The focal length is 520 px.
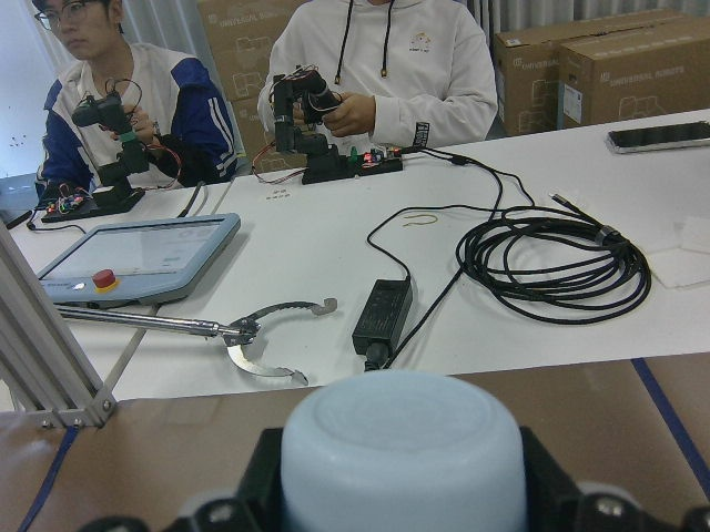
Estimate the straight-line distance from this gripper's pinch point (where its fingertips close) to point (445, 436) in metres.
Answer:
0.031

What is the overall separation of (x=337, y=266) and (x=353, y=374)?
218 mm

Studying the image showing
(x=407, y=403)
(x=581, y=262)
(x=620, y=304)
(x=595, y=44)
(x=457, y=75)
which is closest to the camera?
(x=407, y=403)

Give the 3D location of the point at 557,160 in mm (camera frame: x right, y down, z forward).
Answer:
(349, -185, 900)

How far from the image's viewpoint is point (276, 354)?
610mm

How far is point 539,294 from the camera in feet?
1.977

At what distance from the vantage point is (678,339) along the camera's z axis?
0.525 m

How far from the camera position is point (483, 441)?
130 mm

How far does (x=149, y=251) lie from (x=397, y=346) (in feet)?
1.505

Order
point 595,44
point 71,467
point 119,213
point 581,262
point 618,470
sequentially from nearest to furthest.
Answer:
point 618,470 → point 71,467 → point 581,262 → point 119,213 → point 595,44

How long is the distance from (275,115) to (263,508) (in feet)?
3.120

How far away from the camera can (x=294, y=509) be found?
0.130 m

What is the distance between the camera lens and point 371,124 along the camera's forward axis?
1.141 m

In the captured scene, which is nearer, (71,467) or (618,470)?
(618,470)

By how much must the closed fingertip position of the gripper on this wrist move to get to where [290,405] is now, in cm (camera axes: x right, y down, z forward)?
(-6.9, 6.0, 27.8)

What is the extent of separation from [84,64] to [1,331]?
1182 millimetres

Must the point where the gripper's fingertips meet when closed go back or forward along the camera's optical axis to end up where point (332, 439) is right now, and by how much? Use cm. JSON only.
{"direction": "back", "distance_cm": 2.8}

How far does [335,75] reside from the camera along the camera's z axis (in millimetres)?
1250

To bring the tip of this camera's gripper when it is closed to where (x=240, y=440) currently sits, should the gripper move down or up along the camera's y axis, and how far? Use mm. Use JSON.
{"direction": "down", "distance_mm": 83}

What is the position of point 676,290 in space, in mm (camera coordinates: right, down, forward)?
(361, 28, 582)

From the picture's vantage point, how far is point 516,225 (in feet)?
2.395

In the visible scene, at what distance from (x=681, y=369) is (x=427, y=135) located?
84.8cm

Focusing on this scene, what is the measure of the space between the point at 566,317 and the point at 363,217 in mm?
381

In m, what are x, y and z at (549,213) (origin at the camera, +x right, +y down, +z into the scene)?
(0.280, -0.077, 0.752)

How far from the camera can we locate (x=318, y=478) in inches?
4.99

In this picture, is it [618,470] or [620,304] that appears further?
[620,304]

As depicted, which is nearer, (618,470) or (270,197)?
(618,470)
